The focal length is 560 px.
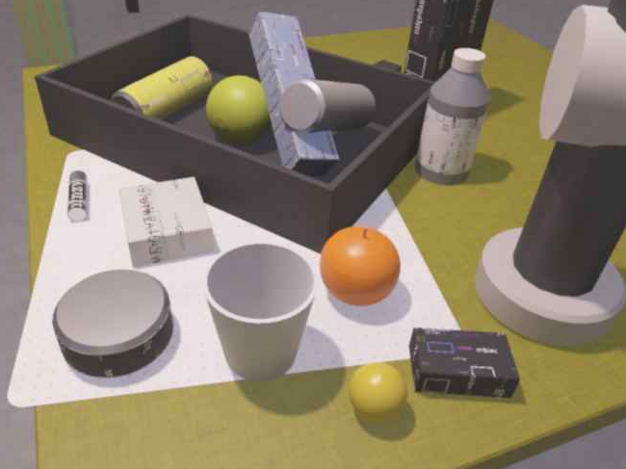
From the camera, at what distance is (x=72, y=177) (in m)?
0.562

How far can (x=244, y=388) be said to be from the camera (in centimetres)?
40.5

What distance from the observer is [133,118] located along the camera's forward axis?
21.91 inches

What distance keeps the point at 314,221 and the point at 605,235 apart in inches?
8.97

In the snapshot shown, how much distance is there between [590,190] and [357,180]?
0.649 ft

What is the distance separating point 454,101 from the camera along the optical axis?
22.08 inches

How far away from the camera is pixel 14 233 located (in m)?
1.871

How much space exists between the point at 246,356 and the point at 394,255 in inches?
5.68

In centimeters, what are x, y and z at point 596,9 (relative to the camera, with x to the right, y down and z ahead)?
(17.6, -14.0, 35.1)

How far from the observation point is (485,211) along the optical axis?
0.589 meters

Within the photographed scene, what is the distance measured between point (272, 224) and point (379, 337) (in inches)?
6.10

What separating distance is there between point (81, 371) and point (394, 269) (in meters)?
0.246

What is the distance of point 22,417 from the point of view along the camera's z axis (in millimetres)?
1357

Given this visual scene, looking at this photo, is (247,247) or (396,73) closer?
(247,247)

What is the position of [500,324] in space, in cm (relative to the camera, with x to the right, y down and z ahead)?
(15.4, 7.4, 46.9)

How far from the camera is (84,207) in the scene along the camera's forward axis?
530mm

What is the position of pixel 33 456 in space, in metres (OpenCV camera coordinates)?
(-0.650, 0.517, 1.284)

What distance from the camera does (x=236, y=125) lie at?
23.99 inches
